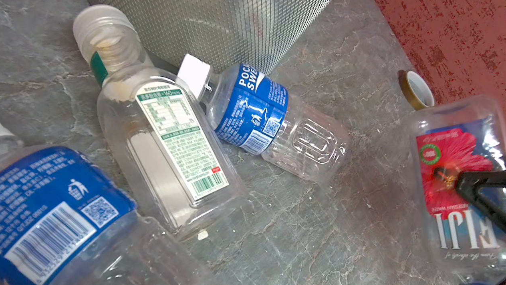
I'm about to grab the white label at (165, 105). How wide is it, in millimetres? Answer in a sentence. A gripper closing on the white label at (165, 105) needs an opening of about 28 mm.
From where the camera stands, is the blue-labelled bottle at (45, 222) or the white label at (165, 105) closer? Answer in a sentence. Between the blue-labelled bottle at (45, 222) and the white label at (165, 105), the one that comes first in depth is the blue-labelled bottle.
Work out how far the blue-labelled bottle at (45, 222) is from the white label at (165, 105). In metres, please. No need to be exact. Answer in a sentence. The actual distance between the blue-labelled bottle at (45, 222) and the white label at (165, 105) is close to 0.09 m.
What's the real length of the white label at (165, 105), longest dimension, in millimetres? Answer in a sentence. The actual length of the white label at (165, 105) is close to 76 mm.
